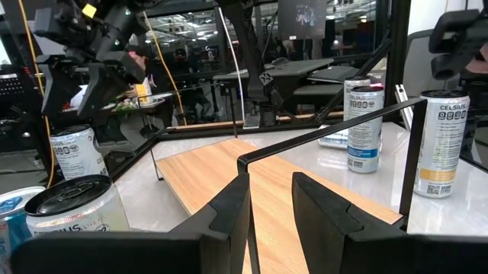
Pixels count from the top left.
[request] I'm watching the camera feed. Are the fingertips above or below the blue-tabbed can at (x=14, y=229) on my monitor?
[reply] Above
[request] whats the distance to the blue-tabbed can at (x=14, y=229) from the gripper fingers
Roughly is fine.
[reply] Approx. 9 inches
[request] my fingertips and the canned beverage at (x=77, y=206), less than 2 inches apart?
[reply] No
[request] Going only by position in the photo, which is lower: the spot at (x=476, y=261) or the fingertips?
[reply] The spot at (x=476, y=261)
